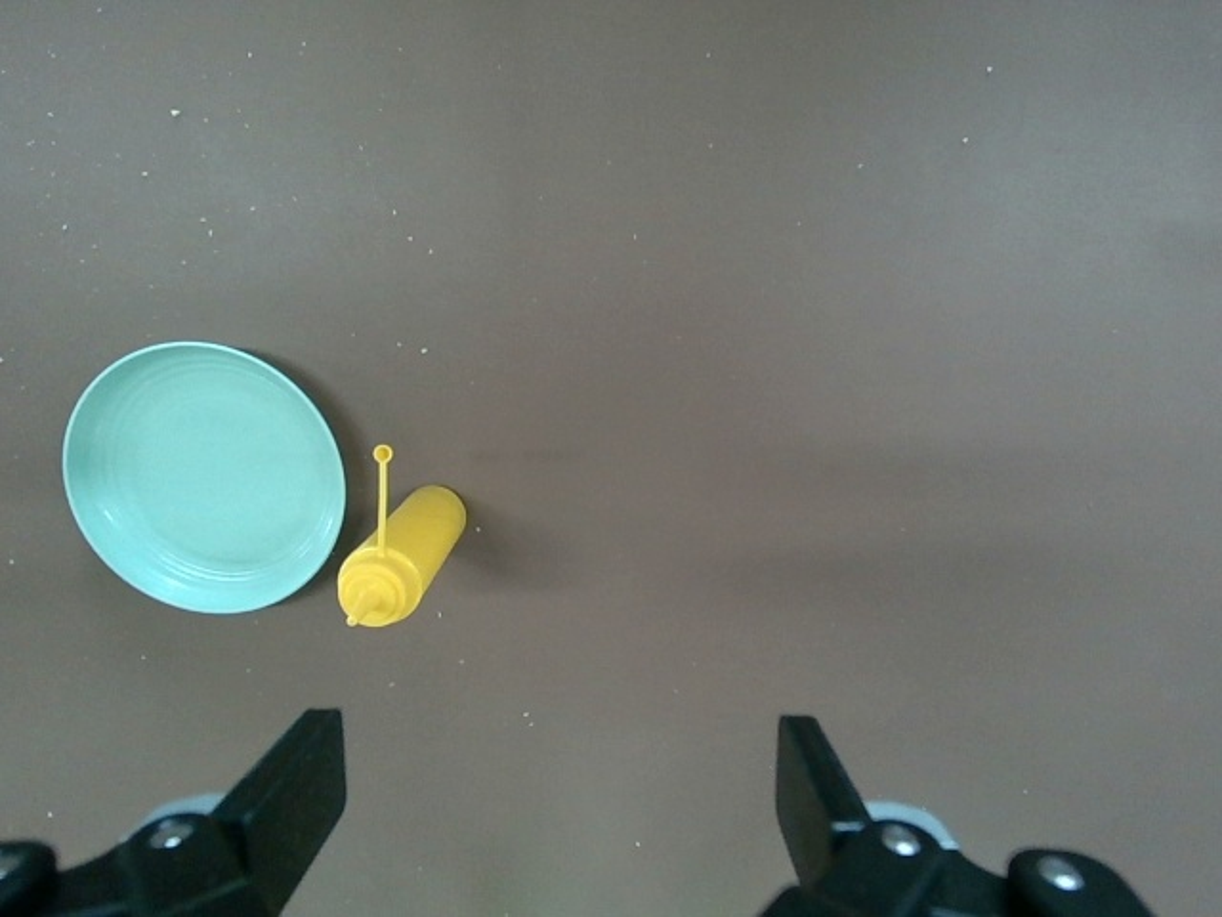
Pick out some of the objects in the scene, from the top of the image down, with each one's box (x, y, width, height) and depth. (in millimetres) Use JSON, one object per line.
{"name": "turquoise plate", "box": [63, 342, 283, 271], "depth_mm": 538}
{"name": "yellow squeeze bottle", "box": [338, 445, 128, 182], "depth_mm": 402}

